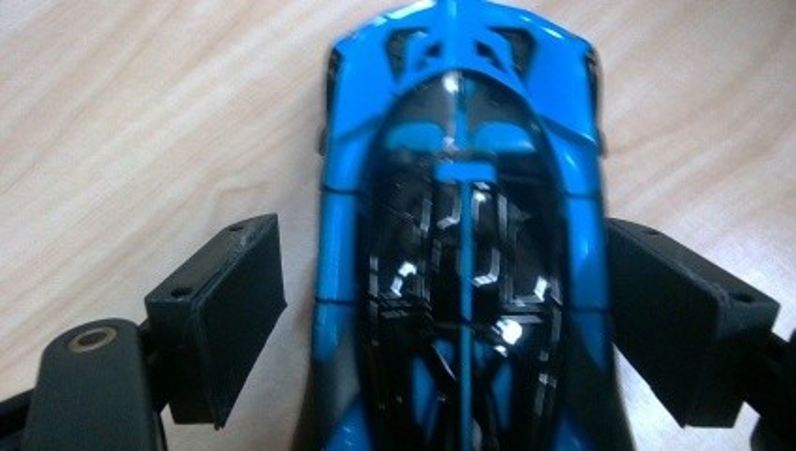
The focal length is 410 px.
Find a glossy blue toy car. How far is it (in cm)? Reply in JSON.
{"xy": [462, 352], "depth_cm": 6.9}
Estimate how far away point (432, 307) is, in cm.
7.1
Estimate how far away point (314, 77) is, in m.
0.128
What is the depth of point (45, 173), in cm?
12.6
